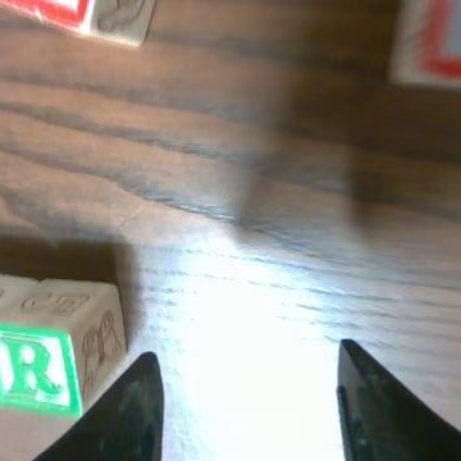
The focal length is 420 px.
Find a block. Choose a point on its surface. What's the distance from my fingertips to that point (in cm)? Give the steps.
Where the fingertips would meet: at (235, 381), depth ≈ 9.5 cm
Block: at (54, 338), depth ≈ 11.6 cm
Forward = object depth - fingertip depth = 11.6 - 9.5 = 2.1 cm
Right of the fingertips ≈ -5.1 cm
Down from the fingertips ≈ -0.4 cm
Straight-line distance = √(forward² + right² + down²) = √(2.1² + (-5.1)² + (-0.4)²) = 5.5 cm
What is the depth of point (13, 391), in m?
0.12
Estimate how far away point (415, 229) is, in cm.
11.7
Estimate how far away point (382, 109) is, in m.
0.11
